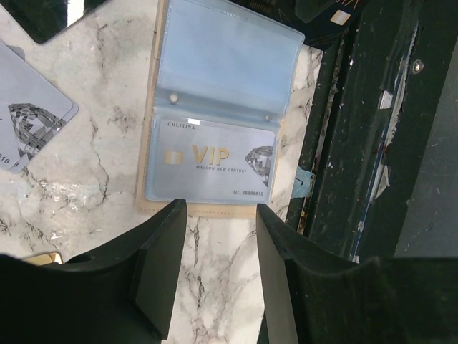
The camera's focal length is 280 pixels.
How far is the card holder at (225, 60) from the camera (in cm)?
20.2
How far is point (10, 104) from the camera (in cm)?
15.3
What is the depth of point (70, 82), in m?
0.163
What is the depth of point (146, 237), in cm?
9.5
